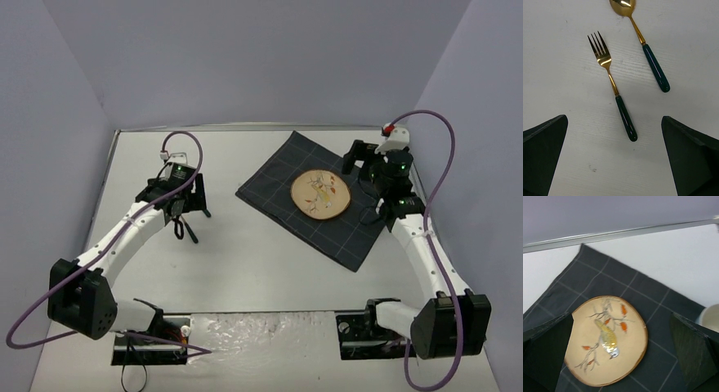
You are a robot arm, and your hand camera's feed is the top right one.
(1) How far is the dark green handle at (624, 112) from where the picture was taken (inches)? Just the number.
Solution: 10.6
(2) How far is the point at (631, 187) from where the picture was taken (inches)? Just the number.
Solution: 11.5
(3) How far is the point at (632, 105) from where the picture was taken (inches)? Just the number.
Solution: 10.9
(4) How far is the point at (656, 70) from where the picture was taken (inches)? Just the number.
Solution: 10.1
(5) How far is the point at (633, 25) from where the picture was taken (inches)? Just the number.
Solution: 10.3
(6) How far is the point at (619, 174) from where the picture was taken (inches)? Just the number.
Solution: 11.5
